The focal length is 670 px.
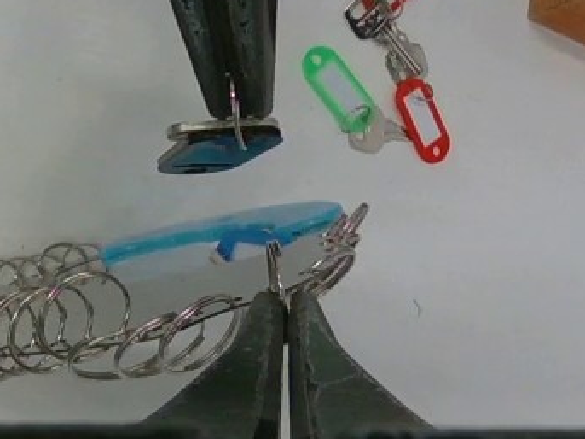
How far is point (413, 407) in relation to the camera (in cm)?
35.5

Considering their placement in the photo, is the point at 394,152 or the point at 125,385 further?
the point at 394,152

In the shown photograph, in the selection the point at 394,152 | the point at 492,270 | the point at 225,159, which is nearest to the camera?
the point at 225,159

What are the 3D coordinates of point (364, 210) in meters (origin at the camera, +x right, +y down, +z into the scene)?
(0.036, -0.004, 0.338)

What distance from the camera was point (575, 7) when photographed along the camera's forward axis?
0.37 metres

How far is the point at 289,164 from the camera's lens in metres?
0.33

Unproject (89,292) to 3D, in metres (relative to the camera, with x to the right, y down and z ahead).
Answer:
(-0.087, 0.031, 0.284)

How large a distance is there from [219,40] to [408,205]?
0.25 meters

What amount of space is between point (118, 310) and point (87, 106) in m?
0.09

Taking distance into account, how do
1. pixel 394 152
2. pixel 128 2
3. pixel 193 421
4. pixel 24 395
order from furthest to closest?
1. pixel 394 152
2. pixel 128 2
3. pixel 24 395
4. pixel 193 421

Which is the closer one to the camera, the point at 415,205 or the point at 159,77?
the point at 159,77

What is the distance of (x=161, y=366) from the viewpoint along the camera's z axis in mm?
294

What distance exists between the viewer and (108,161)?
0.29 meters

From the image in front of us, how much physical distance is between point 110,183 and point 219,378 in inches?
8.45

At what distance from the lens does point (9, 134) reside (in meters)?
0.28

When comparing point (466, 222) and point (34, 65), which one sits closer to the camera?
point (34, 65)

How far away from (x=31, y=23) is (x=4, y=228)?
0.09 metres

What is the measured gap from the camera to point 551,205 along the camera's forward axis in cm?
39.9

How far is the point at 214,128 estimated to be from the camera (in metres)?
0.14

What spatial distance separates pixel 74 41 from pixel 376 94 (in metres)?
0.15

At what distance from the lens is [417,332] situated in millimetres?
357

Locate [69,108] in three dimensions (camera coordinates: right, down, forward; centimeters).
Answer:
(-9.6, -4.8, 28.7)

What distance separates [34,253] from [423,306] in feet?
0.65
